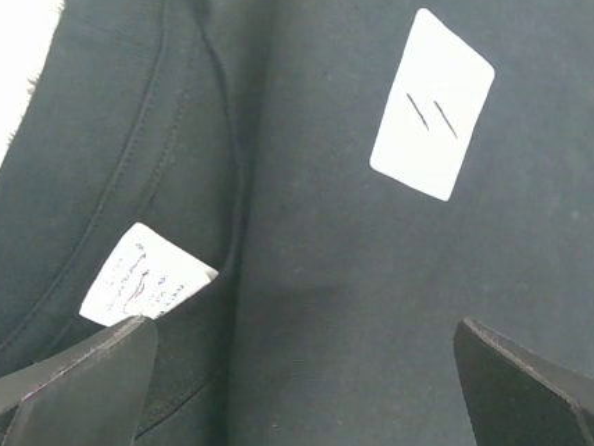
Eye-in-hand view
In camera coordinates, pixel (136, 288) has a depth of 14.8 centimeters.
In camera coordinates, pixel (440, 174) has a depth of 19.6 centimeters.
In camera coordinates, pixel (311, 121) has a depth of 16.3 centimeters.
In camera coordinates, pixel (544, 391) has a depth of 9.0 centimeters.
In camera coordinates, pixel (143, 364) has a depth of 14.0 centimeters.
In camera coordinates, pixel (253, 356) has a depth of 16.9 centimeters.
